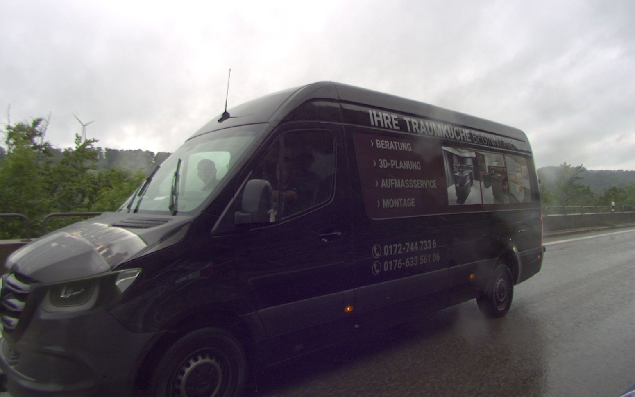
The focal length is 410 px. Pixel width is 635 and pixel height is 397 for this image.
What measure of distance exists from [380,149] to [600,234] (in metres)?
18.8

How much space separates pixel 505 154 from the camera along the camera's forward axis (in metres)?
5.74

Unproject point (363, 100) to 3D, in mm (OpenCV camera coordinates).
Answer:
(423, -866, 3773)

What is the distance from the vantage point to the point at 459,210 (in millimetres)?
4680

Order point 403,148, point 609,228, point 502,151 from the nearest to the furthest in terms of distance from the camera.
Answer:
point 403,148, point 502,151, point 609,228

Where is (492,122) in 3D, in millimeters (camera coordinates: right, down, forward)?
(2362, -990, 5586)

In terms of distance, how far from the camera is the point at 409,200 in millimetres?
4078

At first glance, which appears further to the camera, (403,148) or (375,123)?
(403,148)

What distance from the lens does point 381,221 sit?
3745 mm

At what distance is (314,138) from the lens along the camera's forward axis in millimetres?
3309

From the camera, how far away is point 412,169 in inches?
163

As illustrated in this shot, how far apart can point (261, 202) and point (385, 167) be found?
1383mm

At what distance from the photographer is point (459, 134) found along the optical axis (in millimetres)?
4871

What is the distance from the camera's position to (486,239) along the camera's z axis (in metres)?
5.05

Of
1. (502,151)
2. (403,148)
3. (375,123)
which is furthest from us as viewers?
(502,151)

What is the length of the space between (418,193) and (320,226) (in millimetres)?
1407

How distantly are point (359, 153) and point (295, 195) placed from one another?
726 mm

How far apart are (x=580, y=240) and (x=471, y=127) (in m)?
14.0

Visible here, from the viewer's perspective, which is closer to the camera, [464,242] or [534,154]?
[464,242]

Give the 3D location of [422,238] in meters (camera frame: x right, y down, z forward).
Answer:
(1.06, 0.39, 4.14)

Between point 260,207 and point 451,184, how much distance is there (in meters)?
2.15

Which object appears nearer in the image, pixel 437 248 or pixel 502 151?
pixel 437 248

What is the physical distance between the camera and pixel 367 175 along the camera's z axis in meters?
3.51
